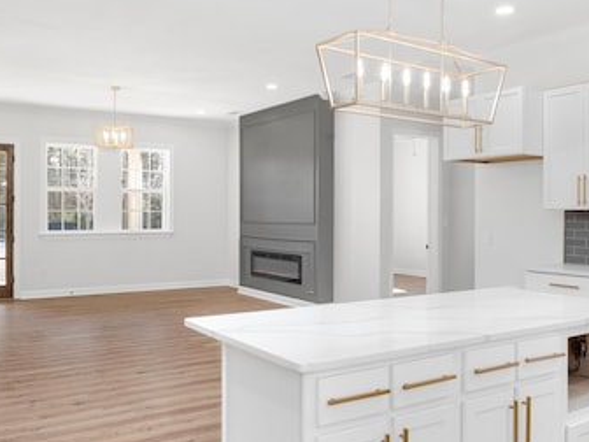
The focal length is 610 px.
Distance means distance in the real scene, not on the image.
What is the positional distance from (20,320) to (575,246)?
5911mm

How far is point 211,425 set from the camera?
3.68 meters

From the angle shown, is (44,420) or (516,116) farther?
(516,116)

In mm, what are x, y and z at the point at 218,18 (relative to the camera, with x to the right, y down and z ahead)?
(-601, -1590, 4779)

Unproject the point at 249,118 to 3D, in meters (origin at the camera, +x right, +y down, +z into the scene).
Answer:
(-0.68, -1.55, 9.21)

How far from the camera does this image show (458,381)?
223 centimetres

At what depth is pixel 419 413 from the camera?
6.91 ft

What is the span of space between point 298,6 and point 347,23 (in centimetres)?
58

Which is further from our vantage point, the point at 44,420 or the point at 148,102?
the point at 148,102

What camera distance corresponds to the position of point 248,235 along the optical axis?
9256 millimetres

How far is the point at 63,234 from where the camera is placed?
8872mm

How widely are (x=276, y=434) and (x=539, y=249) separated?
3.99 m

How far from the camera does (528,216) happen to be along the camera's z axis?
17.7ft

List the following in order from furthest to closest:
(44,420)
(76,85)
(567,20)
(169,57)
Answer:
(76,85) > (169,57) > (567,20) > (44,420)

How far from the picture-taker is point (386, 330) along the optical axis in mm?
2329

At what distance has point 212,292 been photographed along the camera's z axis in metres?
9.54

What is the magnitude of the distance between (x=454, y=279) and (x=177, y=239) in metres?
4.40

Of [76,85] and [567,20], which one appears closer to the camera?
[567,20]

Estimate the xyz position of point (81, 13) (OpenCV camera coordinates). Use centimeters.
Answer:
(-164, -159, 465)

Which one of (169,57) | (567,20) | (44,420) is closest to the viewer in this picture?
(44,420)

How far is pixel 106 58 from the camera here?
6.02 meters

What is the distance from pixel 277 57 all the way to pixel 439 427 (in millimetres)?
4504

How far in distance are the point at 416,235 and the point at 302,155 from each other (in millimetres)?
4172
